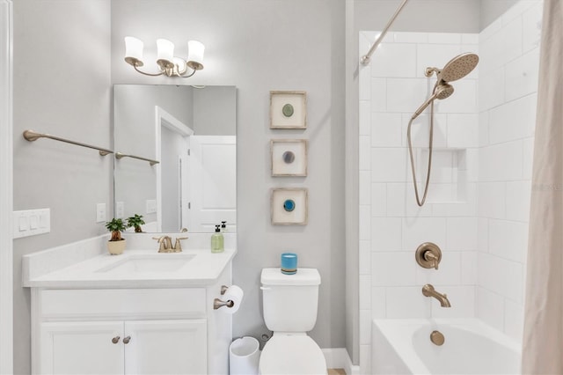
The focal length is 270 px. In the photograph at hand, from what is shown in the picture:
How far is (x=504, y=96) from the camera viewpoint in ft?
4.73

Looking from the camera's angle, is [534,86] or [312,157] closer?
[534,86]

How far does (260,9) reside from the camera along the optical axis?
5.88 feet

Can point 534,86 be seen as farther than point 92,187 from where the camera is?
No

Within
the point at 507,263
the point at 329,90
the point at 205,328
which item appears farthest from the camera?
the point at 329,90

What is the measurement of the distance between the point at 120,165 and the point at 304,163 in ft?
3.95

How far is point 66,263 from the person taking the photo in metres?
1.34

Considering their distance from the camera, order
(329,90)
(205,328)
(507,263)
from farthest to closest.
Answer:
(329,90), (507,263), (205,328)

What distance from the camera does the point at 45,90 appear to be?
1.26 m

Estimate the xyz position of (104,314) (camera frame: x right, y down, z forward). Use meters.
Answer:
(-0.76, 0.55, 1.16)

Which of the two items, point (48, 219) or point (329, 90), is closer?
point (48, 219)

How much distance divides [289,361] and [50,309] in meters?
1.16

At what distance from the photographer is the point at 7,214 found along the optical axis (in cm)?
105

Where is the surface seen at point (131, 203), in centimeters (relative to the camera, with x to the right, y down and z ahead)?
(-98, 11, 177)

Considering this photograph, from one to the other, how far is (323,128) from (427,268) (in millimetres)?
1064

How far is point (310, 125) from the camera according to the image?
5.90 feet

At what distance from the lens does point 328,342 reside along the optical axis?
1806mm

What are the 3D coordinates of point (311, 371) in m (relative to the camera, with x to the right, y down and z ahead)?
(0.16, 0.95, 1.39)

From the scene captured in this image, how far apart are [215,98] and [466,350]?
210cm

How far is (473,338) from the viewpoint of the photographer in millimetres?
1493

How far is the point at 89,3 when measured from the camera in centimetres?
157

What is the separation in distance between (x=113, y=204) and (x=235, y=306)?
3.48 feet

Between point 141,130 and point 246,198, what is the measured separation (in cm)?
82
